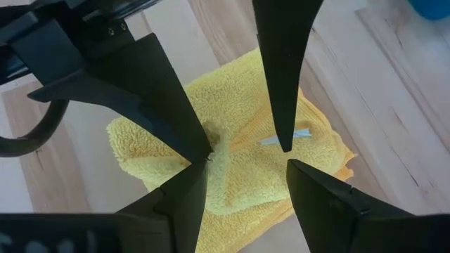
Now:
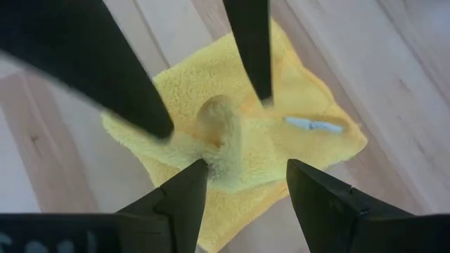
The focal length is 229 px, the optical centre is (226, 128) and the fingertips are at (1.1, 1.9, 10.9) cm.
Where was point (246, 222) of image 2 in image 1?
[242, 245]
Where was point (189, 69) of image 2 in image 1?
[195, 91]
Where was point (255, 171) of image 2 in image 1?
[244, 193]
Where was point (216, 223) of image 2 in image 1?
[213, 245]
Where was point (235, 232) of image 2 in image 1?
out of view
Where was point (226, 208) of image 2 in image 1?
[223, 230]
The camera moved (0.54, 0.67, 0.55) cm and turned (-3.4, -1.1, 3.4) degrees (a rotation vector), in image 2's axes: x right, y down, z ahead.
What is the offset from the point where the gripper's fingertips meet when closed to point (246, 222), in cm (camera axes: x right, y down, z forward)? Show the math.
Match in image 1: (242, 245)
Lens distortion: small
Corrected for the turn = (242, 245) rotated by (3.4, 1.1, -3.4) degrees = (252, 227)
Parallax in x = 252 - 246 = 6 px, too small to triangulate
Estimated depth ≈ 16.9 cm
Right of the camera = (x - centre x) × depth / focal length = (246 - 226) × 16.9 / 229 = 1.5 cm
Down from the camera = (y - centre y) × depth / focal length = (222 - 128) × 16.9 / 229 = 6.9 cm
From the fingertips = (right, down, depth) - fingertips = (1.5, 6.9, 16.9) - (1.1, 1.9, 10.9) = (0.4, 5.0, 6.0) cm
Between the fingers? no
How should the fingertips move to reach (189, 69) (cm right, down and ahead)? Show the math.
Match in image 1: (195, 91)
Lens distortion: small
Corrected for the turn = (195, 91) rotated by (3.4, 1.1, -3.4) degrees = (197, 79)
Parallax in y = 79 - 69 = 10 px
Pixels from centre = 79 - 128 = -49 px
Depth = (focal length × move down - pixels from centre × move ahead) / parallax = (229 × 0.67 - (-49) × 0.55) / 10 = (153.43 - (-26.95)) / 10 = 180.38 / 10 = 18.0 cm
Right of the camera = (x - centre x) × depth / focal length = (189 - 226) × 18.0 / 229 = -2.9 cm
Down from the camera = (y - centre y) × depth / focal length = (69 - 128) × 18.0 / 229 = -4.6 cm
From the fingertips = (right, down, depth) - fingertips = (-2.9, -4.6, 18.0) - (1.1, 1.9, 10.9) = (-4.0, -6.5, 7.1) cm
Between the fingers? no
